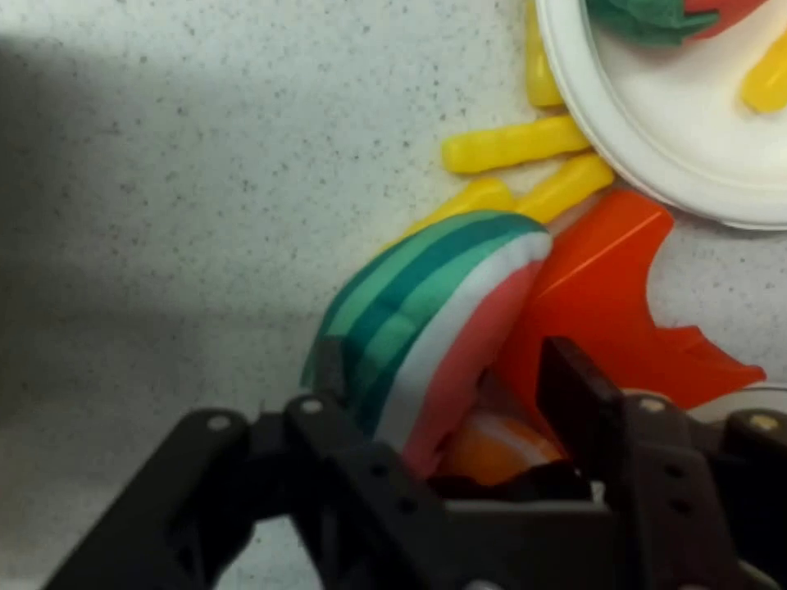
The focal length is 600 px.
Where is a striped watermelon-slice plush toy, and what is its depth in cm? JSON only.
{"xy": [429, 302], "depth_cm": 15.4}
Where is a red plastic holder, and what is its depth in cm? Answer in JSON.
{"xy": [602, 302], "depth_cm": 17.4}
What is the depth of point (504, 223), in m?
0.163
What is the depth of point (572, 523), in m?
0.093
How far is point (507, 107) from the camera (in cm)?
19.8
